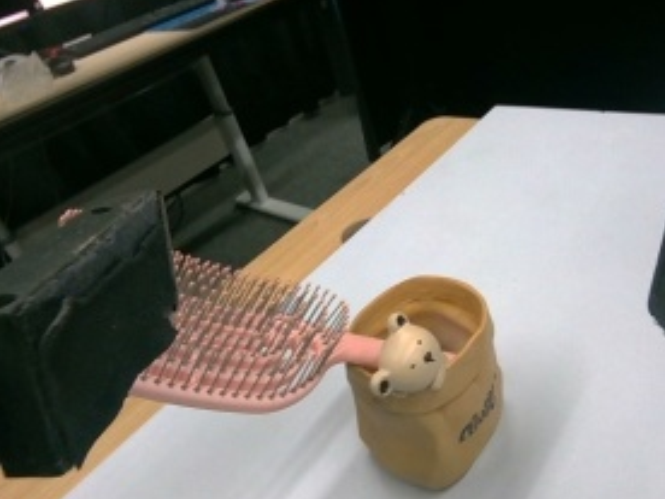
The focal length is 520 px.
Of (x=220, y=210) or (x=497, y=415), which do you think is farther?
(x=220, y=210)

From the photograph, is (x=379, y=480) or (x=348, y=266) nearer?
(x=379, y=480)

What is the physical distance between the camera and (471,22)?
4.170ft

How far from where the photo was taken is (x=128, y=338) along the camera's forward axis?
8.4 cm

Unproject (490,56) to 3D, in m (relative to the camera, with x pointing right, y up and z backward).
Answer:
(0.399, 0.487, -1.278)

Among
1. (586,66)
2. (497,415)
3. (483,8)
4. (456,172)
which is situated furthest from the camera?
(483,8)

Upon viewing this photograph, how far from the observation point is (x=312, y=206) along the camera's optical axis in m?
1.88

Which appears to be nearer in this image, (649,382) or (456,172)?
(649,382)

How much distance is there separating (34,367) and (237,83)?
235.6 centimetres

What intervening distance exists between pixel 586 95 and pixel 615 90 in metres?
0.07

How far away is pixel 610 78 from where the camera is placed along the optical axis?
103.2cm

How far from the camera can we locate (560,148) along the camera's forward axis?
0.50 meters

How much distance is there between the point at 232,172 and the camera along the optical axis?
91.94 inches

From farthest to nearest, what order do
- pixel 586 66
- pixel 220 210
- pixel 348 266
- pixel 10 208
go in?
pixel 220 210 > pixel 10 208 > pixel 586 66 > pixel 348 266

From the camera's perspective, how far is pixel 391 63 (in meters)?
1.48

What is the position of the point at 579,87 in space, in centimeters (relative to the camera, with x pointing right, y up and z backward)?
(54.9, 35.9, -110.8)

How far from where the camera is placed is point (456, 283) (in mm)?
276

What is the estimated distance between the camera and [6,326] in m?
0.06

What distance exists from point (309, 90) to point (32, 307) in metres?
2.59

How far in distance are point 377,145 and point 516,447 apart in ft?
4.58

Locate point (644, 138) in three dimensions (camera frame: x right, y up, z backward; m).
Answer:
(0.295, 0.105, -0.467)

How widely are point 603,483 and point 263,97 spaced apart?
2.32 meters

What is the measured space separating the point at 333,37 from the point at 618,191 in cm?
218.5
